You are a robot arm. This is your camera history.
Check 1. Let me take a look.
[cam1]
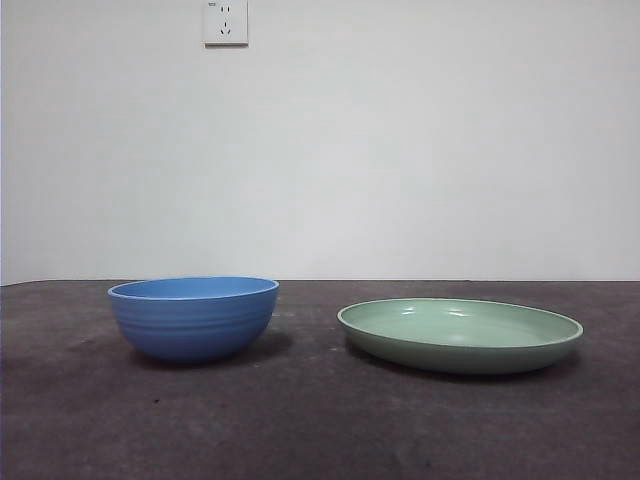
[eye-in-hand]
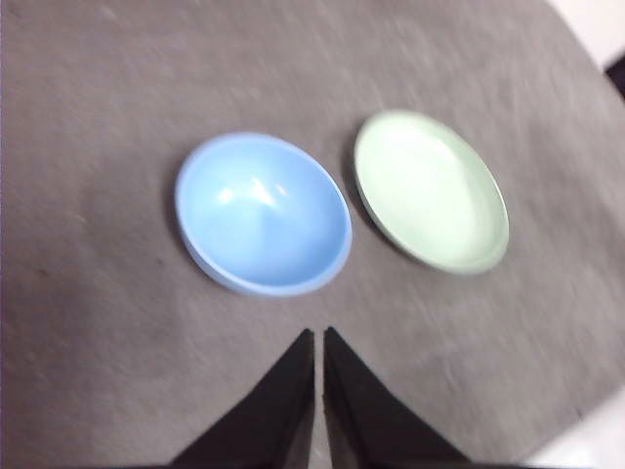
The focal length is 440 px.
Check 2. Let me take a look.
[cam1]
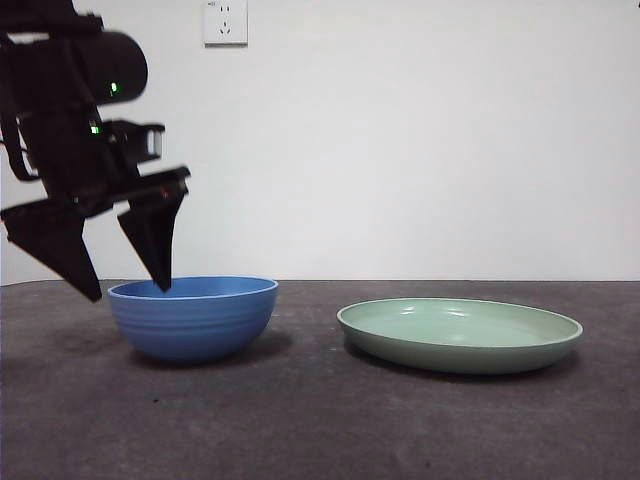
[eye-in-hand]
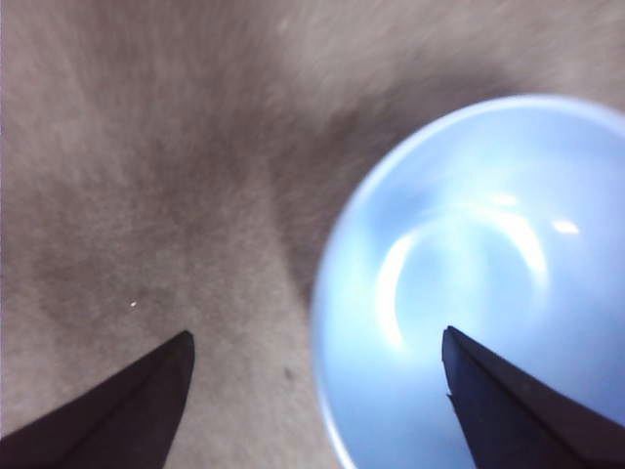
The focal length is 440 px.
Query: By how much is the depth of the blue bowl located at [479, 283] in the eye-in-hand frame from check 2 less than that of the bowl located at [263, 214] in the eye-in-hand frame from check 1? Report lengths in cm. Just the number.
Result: 20.7
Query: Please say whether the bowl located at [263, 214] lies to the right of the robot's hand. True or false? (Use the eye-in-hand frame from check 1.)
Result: False.
